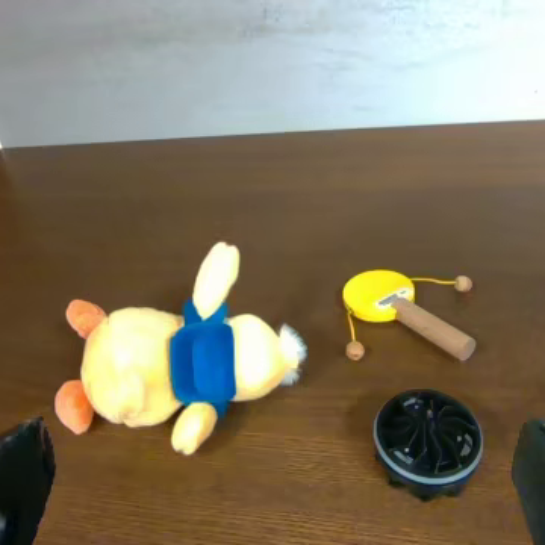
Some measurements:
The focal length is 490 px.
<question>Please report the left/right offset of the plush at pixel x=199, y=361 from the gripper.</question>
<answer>0.046 meters to the left, roughly.</answer>
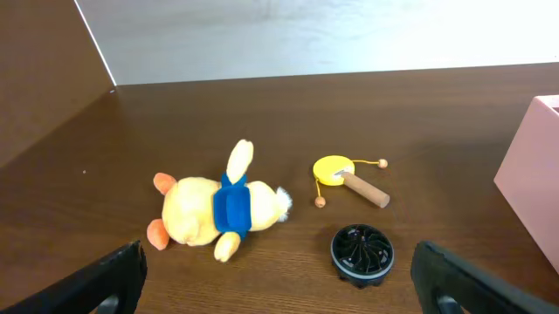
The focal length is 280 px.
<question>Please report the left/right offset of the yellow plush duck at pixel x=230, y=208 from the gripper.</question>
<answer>0.046 meters to the left, roughly.</answer>
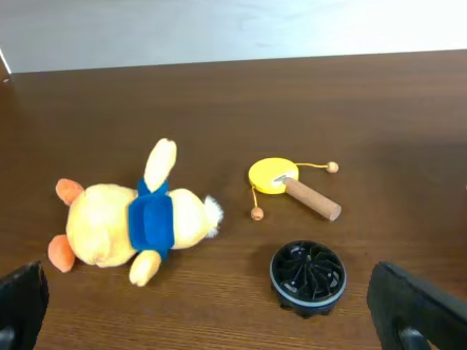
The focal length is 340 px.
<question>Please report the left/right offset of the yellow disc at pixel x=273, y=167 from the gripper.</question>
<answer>0.065 meters to the right, roughly.</answer>
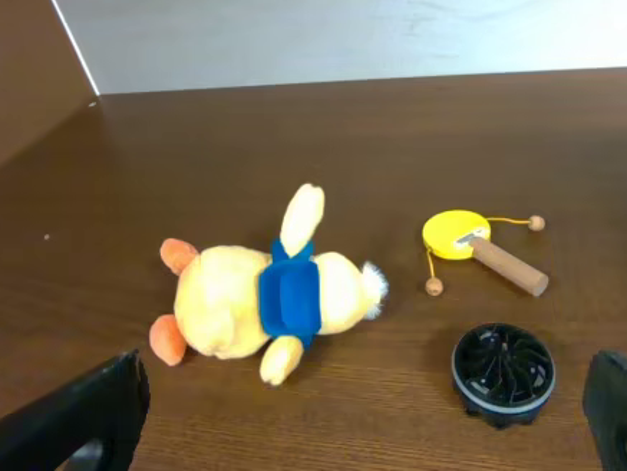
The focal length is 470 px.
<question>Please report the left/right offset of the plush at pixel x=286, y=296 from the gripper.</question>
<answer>0.046 meters to the left, roughly.</answer>
